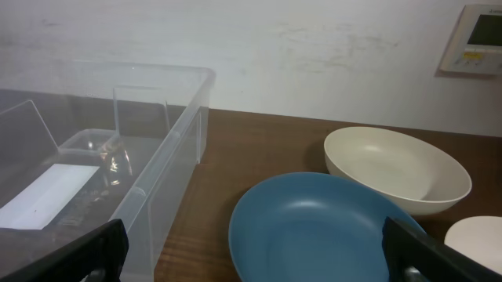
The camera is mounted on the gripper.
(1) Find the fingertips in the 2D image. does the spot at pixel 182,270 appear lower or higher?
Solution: lower
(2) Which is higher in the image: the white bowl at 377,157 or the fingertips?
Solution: the white bowl at 377,157
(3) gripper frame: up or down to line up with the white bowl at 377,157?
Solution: down
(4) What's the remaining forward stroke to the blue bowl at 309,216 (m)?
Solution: 0.188 m
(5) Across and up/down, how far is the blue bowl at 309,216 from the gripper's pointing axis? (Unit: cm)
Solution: 7.8 cm to the right / 15.7 cm down
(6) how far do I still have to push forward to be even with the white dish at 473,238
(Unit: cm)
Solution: 14.3 cm
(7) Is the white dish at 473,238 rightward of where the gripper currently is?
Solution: yes
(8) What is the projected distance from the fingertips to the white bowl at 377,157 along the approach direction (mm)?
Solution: 344 mm
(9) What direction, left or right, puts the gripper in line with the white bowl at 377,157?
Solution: right
